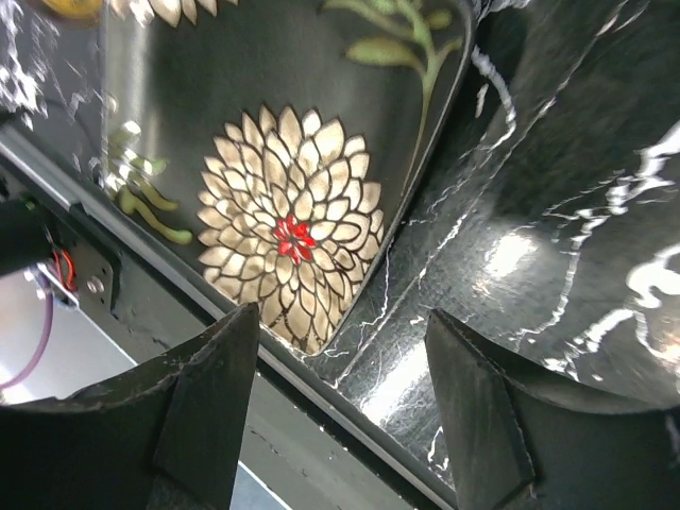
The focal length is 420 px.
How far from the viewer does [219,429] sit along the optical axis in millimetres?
102

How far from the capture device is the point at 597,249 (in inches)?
6.56

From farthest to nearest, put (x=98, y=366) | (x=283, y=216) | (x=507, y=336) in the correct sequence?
1. (x=98, y=366)
2. (x=283, y=216)
3. (x=507, y=336)

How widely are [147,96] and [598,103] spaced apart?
0.768ft

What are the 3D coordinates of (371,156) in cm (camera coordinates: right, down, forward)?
(1.3, -4.8, 19.3)

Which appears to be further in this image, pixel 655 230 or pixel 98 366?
pixel 98 366

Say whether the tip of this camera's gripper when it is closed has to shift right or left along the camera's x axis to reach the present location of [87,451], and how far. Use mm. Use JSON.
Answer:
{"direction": "left", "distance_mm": 31}

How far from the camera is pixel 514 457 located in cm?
7.0

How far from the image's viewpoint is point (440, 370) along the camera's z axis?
0.126m

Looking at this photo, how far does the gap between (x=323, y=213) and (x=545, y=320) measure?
0.119m

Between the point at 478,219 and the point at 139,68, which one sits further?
the point at 139,68

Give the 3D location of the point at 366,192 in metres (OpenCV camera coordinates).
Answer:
(0.011, -0.032, 0.202)

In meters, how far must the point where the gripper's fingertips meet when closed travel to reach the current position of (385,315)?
0.090

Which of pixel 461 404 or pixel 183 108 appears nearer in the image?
pixel 461 404

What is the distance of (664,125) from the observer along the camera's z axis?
141 millimetres

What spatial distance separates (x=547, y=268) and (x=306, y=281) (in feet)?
0.407

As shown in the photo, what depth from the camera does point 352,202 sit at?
20.7cm

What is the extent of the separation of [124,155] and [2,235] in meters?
0.166

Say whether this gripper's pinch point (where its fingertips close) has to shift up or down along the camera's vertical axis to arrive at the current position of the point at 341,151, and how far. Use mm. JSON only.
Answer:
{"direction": "up", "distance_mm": 71}

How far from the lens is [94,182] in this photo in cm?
33.1

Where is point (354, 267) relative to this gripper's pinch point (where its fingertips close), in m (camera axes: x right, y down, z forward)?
(0.007, -0.016, 0.061)

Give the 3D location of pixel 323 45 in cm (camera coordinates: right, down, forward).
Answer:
(-0.9, -9.4, 18.2)

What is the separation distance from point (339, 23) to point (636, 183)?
133 millimetres

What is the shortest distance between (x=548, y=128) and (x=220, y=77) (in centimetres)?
16.5

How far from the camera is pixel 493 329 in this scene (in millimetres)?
204

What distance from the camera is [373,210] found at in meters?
0.204

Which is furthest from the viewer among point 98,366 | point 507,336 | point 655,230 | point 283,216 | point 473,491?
point 98,366
